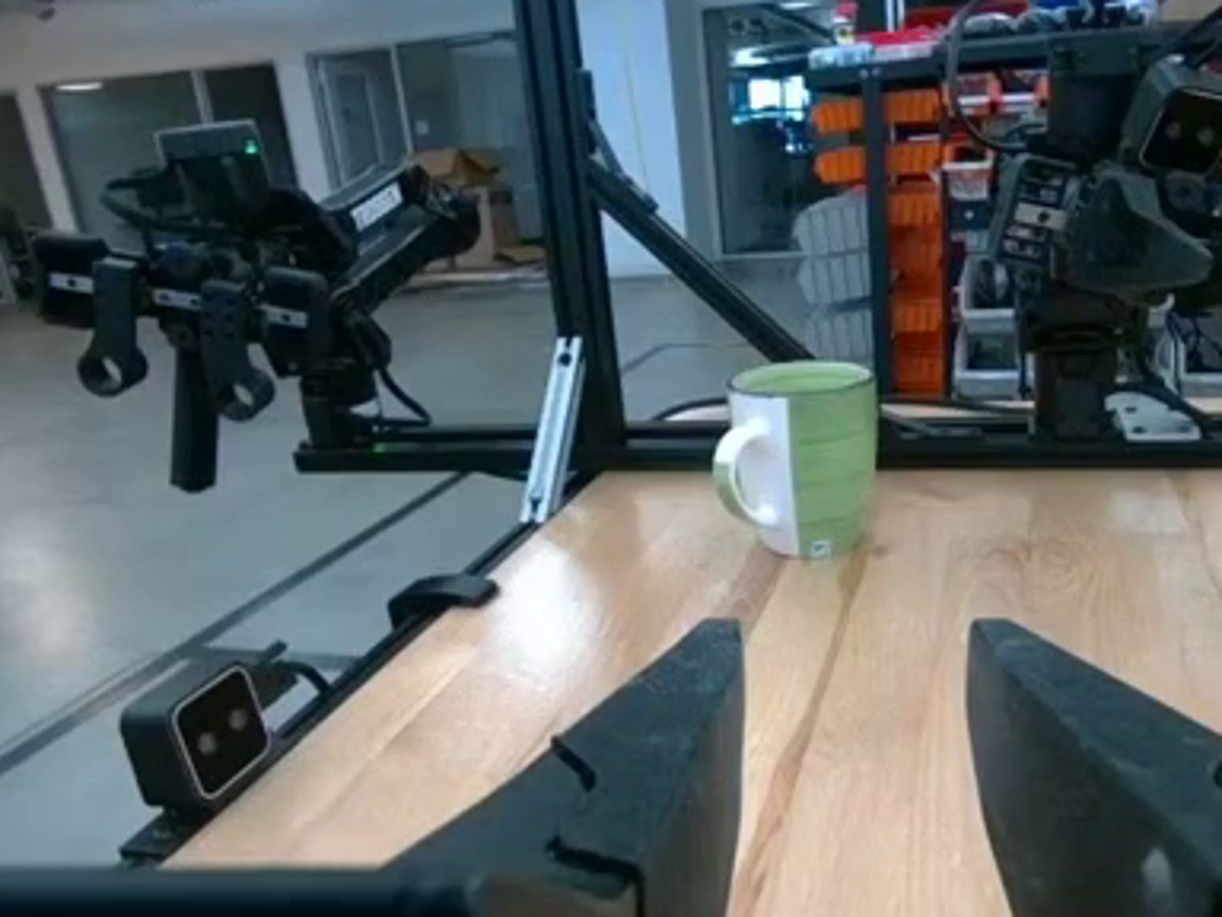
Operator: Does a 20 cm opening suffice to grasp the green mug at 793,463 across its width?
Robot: yes
